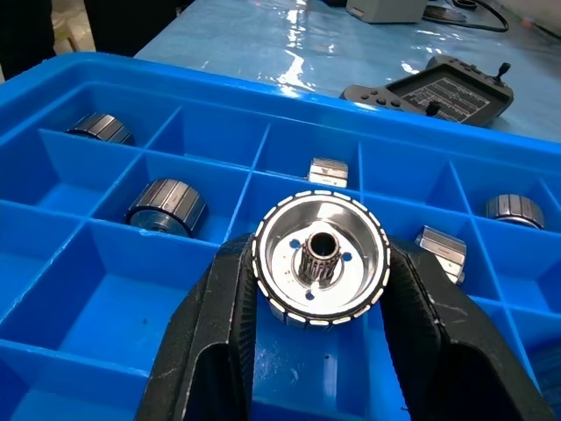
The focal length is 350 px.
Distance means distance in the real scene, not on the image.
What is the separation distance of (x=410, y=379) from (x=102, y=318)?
0.111m

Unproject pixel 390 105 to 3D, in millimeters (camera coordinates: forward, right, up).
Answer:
(217, 74, 69)

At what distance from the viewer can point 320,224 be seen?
0.099 m

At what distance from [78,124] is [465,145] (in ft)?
0.619

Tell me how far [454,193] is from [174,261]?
129 millimetres

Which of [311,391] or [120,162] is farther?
[120,162]

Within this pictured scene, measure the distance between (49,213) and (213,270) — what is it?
0.080 metres

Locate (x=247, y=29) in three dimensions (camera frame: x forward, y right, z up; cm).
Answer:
(40.1, -3.3, 21.8)

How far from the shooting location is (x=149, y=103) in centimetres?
17.5

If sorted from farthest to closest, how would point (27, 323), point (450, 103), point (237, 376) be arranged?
point (450, 103), point (27, 323), point (237, 376)

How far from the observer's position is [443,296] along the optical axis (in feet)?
0.221

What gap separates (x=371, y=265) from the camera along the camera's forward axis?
0.087 meters

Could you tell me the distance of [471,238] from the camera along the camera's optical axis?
14.2 centimetres

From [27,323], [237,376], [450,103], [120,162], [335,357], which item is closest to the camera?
[237,376]

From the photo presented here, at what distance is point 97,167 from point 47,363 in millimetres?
96

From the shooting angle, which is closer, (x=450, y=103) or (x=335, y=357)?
(x=335, y=357)

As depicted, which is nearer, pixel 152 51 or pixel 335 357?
pixel 335 357

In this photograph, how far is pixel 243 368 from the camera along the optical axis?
64 mm

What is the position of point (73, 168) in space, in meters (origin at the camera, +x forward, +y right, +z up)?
(0.163, -0.097, 0.022)

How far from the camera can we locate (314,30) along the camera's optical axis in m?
0.429

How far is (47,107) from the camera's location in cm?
15.7

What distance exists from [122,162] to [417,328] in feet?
0.461

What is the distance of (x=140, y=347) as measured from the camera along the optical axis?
0.125m
